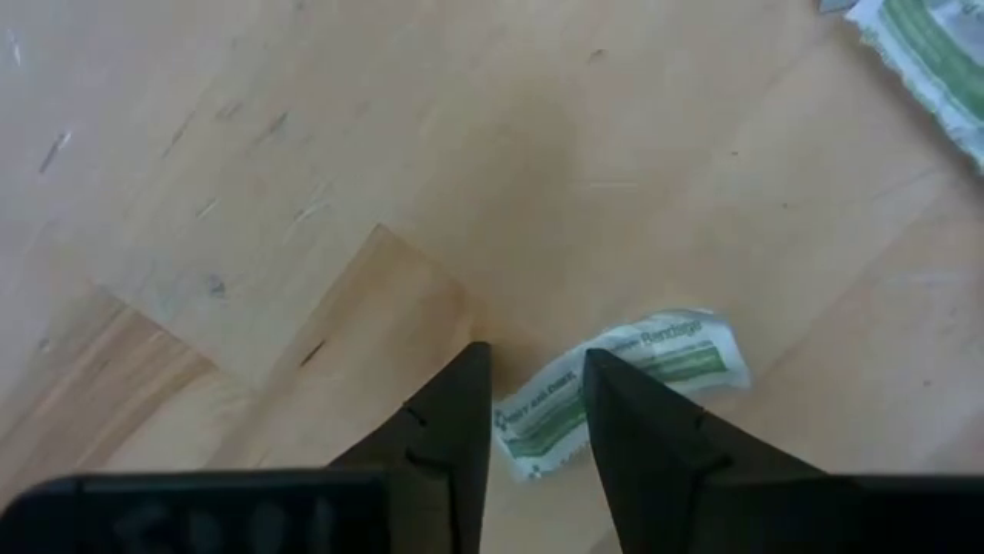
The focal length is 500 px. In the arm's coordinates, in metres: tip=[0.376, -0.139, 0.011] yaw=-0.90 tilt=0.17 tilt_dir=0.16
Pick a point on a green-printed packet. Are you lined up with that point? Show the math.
Green-printed packet: pixel (661, 357)
Going straight down, the gripper lands at: (539, 360)
Gap right in the picture ≈ 0.026 m
Gap up in the picture ≈ 0.001 m
Picture right, in the arm's axes = (cos(yaw), sin(yaw)) = (cos(-0.90), sin(-0.90)) = (0.622, -0.783)
Picture up, in the arm's axes = (-sin(yaw), cos(yaw)) = (0.783, 0.622)
Move = gap right * picture right + gap up * picture up = 0.026 * (0.622, -0.783) + 0.001 * (0.783, 0.622) = (0.017, -0.020) m
Target = tip + move = (0.376, -0.139) + (0.017, -0.020) = (0.393, -0.159) m
Length of the move = sqrt(0.017^2 + (-0.020)^2) = 0.026 m
Lined up (within 0.02 m)? 0.026 >= 0.02, so no
